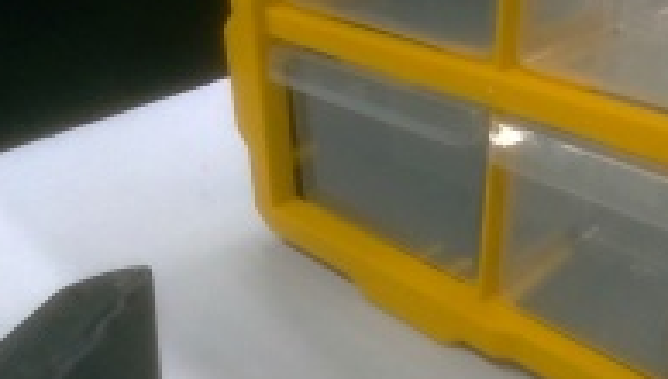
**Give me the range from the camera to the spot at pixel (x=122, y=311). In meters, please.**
0.068 meters.

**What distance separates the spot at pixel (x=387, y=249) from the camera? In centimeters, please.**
33.4 centimeters.

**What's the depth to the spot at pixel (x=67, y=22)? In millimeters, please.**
501 millimeters.

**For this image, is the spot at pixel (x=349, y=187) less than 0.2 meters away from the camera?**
No.

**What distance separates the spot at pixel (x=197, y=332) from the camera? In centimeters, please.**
32.6 centimeters.

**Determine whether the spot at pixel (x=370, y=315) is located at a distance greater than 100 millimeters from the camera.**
Yes.

